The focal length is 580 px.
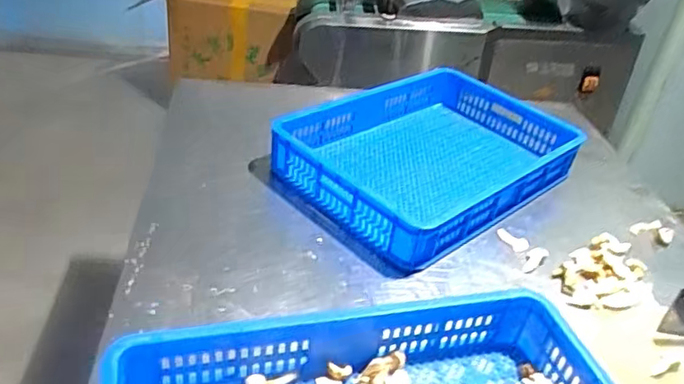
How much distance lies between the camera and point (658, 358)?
89.4cm

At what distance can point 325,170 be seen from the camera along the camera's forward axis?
1104mm

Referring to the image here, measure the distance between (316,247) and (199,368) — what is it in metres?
0.347

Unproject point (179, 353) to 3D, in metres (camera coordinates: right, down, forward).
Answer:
(-0.197, 0.196, 0.706)

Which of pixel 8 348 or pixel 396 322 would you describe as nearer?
pixel 396 322

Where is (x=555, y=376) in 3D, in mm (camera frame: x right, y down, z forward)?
(293, 254, 801)

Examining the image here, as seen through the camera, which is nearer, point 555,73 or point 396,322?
point 396,322

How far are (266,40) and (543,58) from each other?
4.204 feet

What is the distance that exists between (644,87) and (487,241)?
172.7 centimetres

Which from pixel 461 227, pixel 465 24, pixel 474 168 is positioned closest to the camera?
pixel 461 227

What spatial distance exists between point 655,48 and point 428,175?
5.340 feet

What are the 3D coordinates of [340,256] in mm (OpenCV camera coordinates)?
(-2, 113, 1017)

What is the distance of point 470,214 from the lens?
107.6 centimetres

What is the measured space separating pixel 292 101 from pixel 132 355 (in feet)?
3.404

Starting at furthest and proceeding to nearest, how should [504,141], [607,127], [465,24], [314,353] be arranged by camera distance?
[607,127], [465,24], [504,141], [314,353]

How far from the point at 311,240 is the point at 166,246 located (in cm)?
24.9

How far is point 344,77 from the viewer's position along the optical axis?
7.408 feet

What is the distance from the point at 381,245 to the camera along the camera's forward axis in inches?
40.61

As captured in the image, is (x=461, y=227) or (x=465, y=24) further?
(x=465, y=24)

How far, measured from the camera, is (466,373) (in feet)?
2.712

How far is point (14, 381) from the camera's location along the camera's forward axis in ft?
5.086

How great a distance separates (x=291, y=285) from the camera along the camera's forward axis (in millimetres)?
935

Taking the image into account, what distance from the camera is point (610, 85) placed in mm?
2377
